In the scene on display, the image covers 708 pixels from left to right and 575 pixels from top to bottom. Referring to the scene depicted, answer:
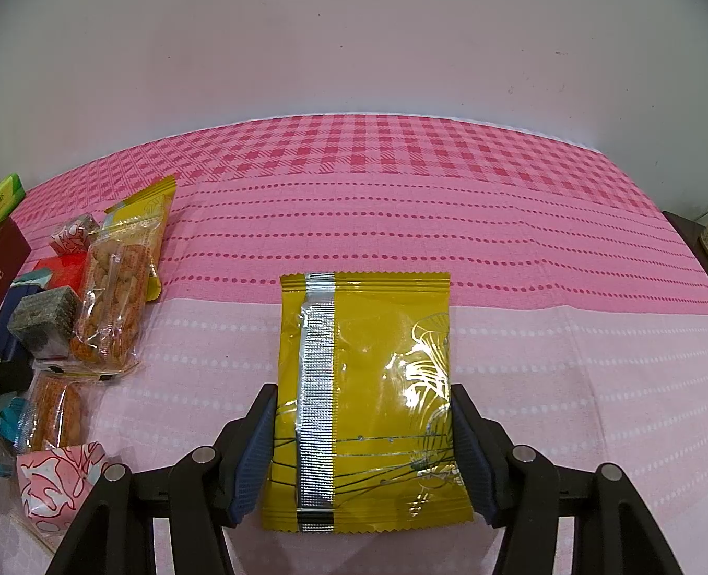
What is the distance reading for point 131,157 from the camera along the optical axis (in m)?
0.33

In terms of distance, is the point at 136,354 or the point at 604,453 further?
the point at 136,354

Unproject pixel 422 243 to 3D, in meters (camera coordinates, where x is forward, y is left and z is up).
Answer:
(0.183, -0.040, 0.026)

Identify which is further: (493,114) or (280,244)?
(493,114)

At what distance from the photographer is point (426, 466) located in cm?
9.0

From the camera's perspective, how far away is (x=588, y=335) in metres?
0.14

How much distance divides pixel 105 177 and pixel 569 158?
22.25 inches

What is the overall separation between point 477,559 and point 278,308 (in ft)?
0.46

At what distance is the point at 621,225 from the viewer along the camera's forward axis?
21.0 cm

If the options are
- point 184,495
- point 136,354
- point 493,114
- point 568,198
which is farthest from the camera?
point 493,114

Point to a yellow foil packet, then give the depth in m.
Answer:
(368, 372), 0.105 m

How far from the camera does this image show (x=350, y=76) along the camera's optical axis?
1.056 feet

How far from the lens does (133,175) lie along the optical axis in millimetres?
286

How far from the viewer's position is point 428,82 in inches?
12.65

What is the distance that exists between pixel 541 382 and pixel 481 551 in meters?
0.08

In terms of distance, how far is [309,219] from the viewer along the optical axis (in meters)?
0.20

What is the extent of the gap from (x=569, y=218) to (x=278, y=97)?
13.50 inches

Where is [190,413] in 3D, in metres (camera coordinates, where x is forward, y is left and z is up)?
(0.116, 0.069, -0.052)
